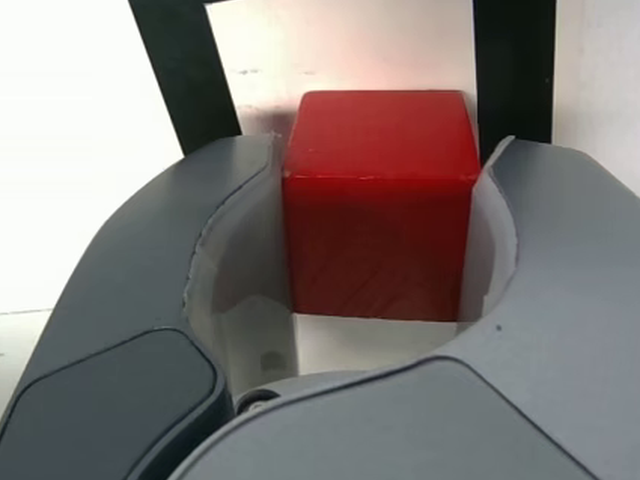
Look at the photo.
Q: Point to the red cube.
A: column 381, row 196
